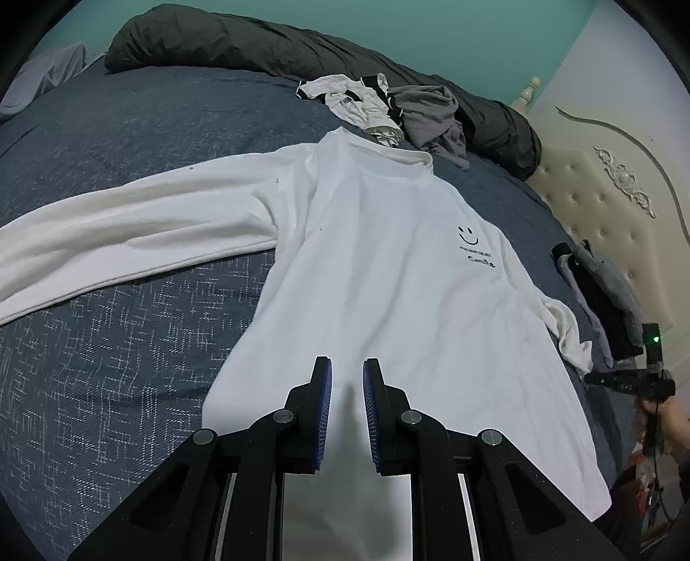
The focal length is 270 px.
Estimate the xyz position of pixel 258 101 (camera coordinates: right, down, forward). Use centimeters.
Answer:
(-16.7, -37.5, 39.1)

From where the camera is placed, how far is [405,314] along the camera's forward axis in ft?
0.70

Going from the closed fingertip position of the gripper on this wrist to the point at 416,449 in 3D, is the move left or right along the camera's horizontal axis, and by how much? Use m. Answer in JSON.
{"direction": "right", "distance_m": 0.021}

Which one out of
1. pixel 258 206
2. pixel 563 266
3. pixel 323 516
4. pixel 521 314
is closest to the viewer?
pixel 323 516

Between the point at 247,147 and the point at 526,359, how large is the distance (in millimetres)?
421

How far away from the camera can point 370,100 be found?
1.683 ft

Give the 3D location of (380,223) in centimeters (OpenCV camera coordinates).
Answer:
(3.7, -7.6, 27.1)

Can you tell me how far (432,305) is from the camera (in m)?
0.23

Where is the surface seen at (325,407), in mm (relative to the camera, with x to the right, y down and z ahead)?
(-7, 42, 93)

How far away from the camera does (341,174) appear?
0.930ft

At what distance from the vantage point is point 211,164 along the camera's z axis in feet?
0.66

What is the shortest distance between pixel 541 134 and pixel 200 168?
1.31 m

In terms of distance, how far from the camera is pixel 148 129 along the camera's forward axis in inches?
8.85

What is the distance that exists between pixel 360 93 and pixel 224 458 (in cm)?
71.3

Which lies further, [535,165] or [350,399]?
[535,165]

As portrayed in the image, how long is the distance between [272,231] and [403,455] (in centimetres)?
18.1

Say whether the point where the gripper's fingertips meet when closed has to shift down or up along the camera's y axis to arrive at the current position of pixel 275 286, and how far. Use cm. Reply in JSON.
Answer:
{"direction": "up", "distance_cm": 4.1}

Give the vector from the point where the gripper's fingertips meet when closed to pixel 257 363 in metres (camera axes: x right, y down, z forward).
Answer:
(-0.050, 0.004, 0.011)

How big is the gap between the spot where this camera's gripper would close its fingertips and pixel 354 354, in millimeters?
40

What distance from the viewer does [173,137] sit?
0.23 m

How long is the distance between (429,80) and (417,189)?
2.503 ft

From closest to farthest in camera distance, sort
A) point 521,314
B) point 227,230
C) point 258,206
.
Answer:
point 227,230, point 258,206, point 521,314

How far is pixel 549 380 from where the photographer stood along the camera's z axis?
0.25 metres

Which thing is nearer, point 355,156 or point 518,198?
point 355,156

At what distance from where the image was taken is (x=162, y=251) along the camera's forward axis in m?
0.15

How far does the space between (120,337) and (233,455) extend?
117 millimetres

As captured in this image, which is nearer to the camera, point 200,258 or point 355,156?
point 200,258
